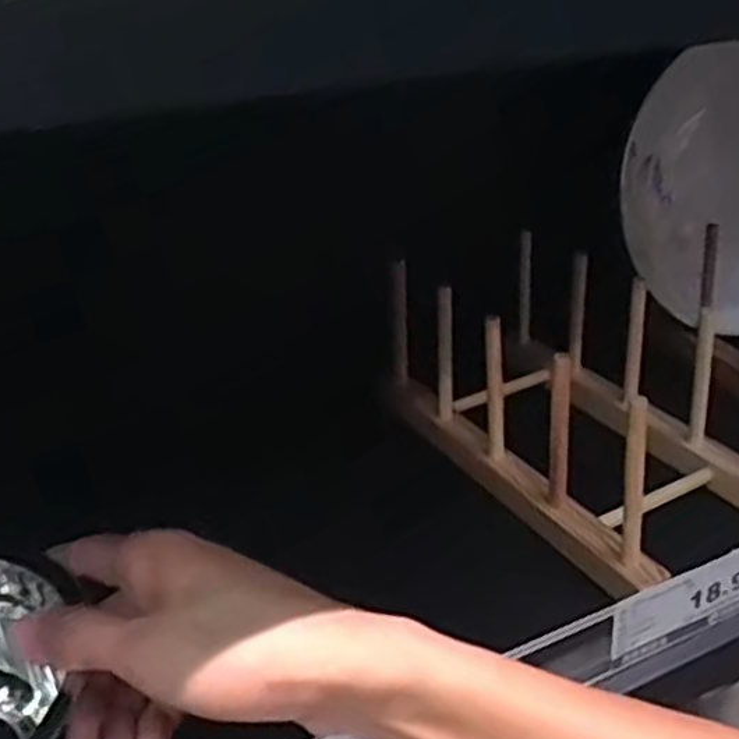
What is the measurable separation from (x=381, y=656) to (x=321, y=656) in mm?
21

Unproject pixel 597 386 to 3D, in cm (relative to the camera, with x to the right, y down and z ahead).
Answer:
(15.5, 1.2, 57.9)

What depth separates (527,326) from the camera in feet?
2.105

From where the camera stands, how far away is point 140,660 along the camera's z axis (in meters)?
0.320

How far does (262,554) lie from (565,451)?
0.837 ft

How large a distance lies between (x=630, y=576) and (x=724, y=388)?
0.769 feet

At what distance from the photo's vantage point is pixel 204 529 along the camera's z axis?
24.65 inches

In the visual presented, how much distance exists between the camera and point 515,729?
286 mm

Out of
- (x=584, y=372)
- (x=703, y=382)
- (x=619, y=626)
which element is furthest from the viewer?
(x=584, y=372)

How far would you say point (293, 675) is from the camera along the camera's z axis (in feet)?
1.006

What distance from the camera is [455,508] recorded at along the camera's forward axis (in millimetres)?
592

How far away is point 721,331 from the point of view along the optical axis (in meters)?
0.610

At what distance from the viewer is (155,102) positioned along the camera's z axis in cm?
62.6

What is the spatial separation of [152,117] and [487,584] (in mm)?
397

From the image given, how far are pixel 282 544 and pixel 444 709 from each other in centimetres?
32.9

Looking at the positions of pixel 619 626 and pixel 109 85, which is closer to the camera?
pixel 619 626

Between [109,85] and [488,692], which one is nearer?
[488,692]

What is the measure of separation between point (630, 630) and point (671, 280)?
1.147 feet

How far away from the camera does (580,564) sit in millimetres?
445

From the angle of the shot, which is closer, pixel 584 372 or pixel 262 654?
pixel 262 654

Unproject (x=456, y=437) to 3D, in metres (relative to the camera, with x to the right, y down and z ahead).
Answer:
(0.055, 0.042, 0.539)

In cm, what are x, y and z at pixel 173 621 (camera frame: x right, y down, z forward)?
(-7.0, 9.1, 32.4)

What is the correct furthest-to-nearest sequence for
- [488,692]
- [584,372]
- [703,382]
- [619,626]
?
[584,372] → [703,382] → [619,626] → [488,692]
